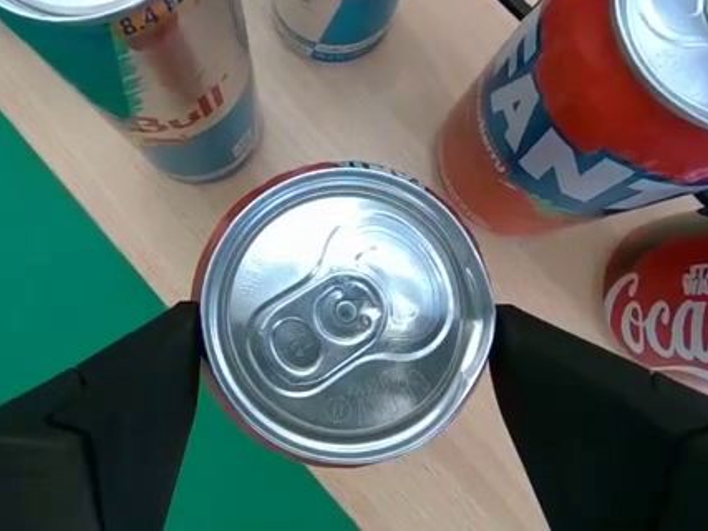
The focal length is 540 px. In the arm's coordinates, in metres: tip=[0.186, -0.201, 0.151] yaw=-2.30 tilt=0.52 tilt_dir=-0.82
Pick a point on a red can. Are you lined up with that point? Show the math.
Red can: at (344, 319)
Where the gripper would land: (346, 327)
Error right in the picture ≈ -0.003 m
Error up in the picture ≈ 0.002 m
Picture right, in the arm's axes = (cos(yaw), sin(yaw)) = (cos(-2.30), sin(-2.30)) = (-0.666, -0.746)
Picture up, in the arm's axes = (-sin(yaw), cos(yaw)) = (0.746, -0.666)
Move = error right × picture right + error up × picture up = -0.003 × (-0.666, -0.746) + 0.002 × (0.746, -0.666) = (0.003, 0.001) m
Goal = tip + move = (0.186, -0.201) + (0.003, 0.001) = (0.189, -0.200) m
Length of the move = √(0.003² + 0.001²) = 0.003 m
Lined up (within 0.02 m)? 0.003 < 0.02, so yes
